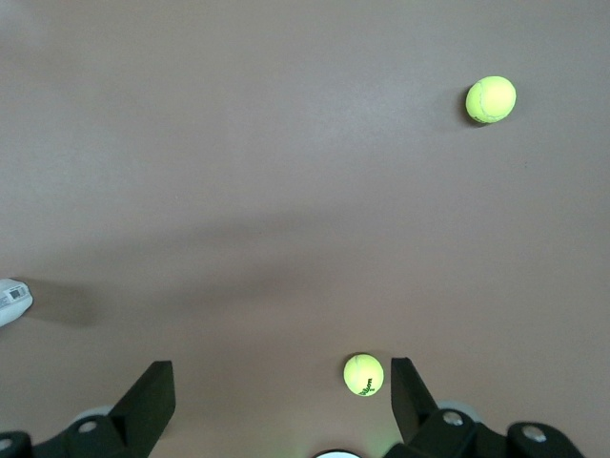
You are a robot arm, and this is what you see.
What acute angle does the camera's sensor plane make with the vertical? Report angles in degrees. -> 78
